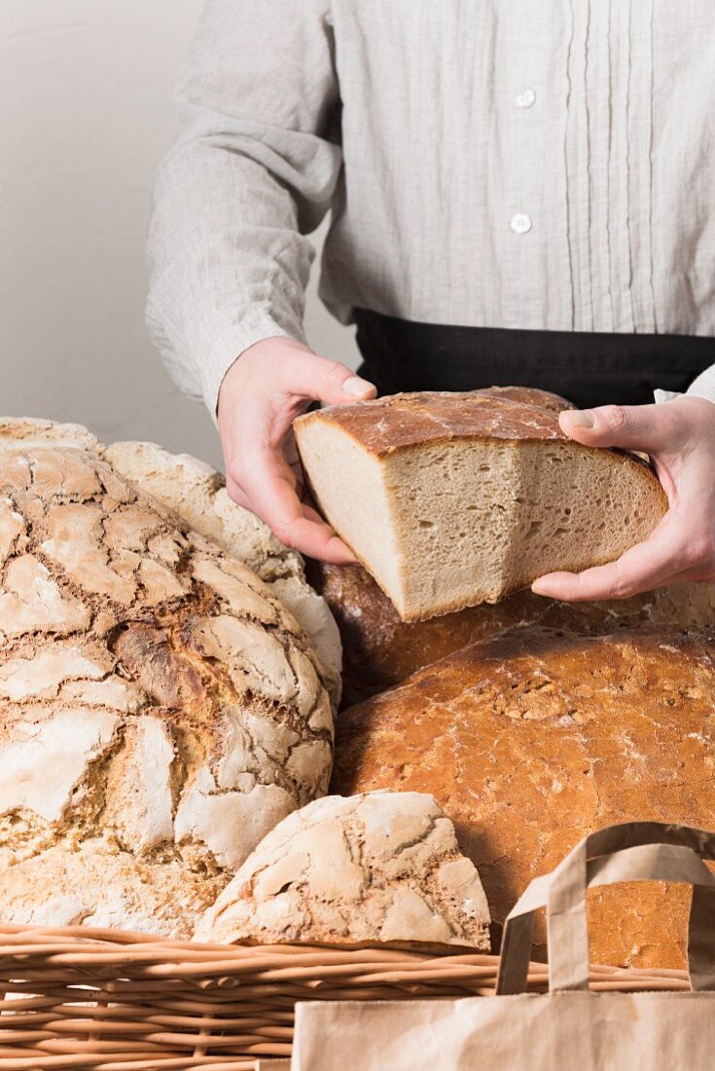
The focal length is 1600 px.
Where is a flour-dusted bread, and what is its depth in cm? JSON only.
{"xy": [471, 495], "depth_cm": 92.5}
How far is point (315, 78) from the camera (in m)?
1.267
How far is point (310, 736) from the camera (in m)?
0.910
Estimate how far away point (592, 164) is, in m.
1.180
